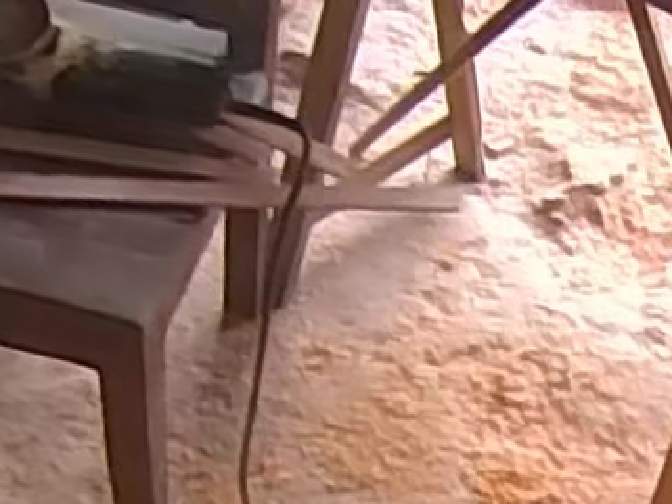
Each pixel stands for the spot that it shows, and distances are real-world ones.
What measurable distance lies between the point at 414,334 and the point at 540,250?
269 mm

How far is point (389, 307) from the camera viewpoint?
191.6 centimetres

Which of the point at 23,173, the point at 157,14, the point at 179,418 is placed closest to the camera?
the point at 23,173

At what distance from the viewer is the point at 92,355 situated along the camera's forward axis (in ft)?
4.491

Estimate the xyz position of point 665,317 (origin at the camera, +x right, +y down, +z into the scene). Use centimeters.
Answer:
(46.9, 9.3, 192.4)

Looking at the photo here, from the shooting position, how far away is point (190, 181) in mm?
1429

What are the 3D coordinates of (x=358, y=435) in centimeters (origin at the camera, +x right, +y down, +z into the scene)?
(3.0, 23.5, 175.4)

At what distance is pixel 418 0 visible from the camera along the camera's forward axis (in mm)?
2437

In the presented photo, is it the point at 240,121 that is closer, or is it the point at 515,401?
the point at 240,121

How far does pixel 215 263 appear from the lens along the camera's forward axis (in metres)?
1.872

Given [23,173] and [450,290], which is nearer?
[23,173]

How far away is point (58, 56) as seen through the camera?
1.416 metres

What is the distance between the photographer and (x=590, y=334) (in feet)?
6.186

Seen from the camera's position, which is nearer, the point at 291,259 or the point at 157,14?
the point at 157,14

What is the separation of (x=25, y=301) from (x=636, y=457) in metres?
0.841

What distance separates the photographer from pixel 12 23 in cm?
139.4

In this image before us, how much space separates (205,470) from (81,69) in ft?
1.786

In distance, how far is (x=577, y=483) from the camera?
172.5 cm

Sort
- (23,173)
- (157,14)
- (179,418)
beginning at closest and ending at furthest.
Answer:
(23,173) → (157,14) → (179,418)

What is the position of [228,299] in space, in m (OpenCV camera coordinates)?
(-0.143, 0.065, 1.875)

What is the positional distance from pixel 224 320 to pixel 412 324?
255mm

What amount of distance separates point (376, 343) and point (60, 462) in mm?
439

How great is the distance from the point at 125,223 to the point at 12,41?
21.2 centimetres
